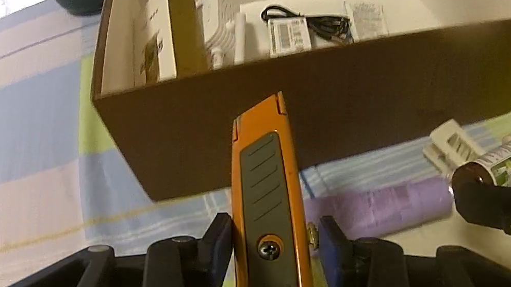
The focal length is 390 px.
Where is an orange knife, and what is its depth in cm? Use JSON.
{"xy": [269, 195], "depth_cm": 15.4}
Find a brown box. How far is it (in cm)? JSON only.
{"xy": [339, 112], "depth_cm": 25.6}
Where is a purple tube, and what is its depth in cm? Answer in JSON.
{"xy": [391, 207], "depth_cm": 25.0}
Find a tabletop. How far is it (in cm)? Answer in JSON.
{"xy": [14, 138], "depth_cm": 32.8}
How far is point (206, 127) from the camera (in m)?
0.235
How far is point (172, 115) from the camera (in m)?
0.220
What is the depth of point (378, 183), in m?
0.291
